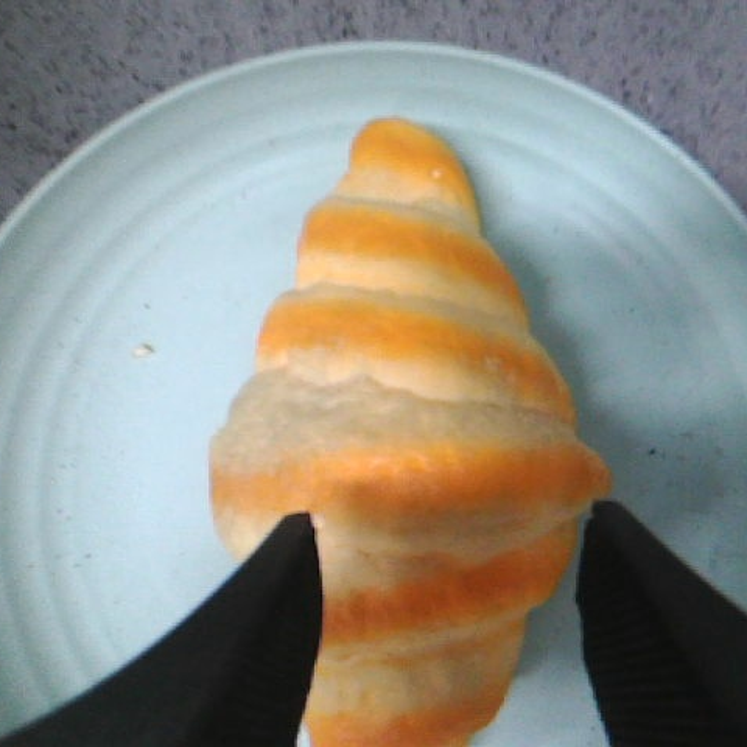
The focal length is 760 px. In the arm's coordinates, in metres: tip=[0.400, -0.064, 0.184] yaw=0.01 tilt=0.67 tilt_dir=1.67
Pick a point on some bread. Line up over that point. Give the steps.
Bread: at (403, 413)
Going straight down, the gripper lands at: (470, 570)
Gap right in the image ≈ -0.011 m
Gap up in the image ≈ 0.029 m
Image right, in the arm's axes = (cos(yaw), sin(yaw)) = (cos(0.01), sin(0.01)) = (1.000, 0.010)
Image up, in the arm's axes = (-sin(yaw), cos(yaw)) = (-0.010, 1.000)
Move = gap right * image right + gap up * image up = -0.011 * (1.000, 0.010) + 0.029 * (-0.010, 1.000) = (-0.011, 0.029) m
New position = tip + move = (0.400, -0.064) + (-0.011, 0.029) = (0.389, -0.035) m
Distance to move = sqrt((-0.011)^2 + 0.029^2) = 0.031 m
Lined up before the move (within 0.02 m)? 0.031 >= 0.02, so no
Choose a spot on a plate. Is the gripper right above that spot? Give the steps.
Plate: at (109, 310)
Going straight down, the gripper lands at: (470, 570)
Gap right in the image ≈ -0.093 m
Gap up in the image ≈ 0.069 m
Image right, in the arm's axes = (cos(yaw), sin(yaw)) = (cos(0.01), sin(0.01)) = (1.000, 0.010)
Image up, in the arm's axes = (-sin(yaw), cos(yaw)) = (-0.010, 1.000)
Move = gap right * image right + gap up * image up = -0.093 * (1.000, 0.010) + 0.069 * (-0.010, 1.000) = (-0.094, 0.068) m
New position = tip + move = (0.400, -0.064) + (-0.094, 0.068) = (0.306, 0.004) m
Distance to move = sqrt((-0.094)^2 + 0.068^2) = 0.116 m
Lined up (within 0.02 m)? 0.116 >= 0.02, so no
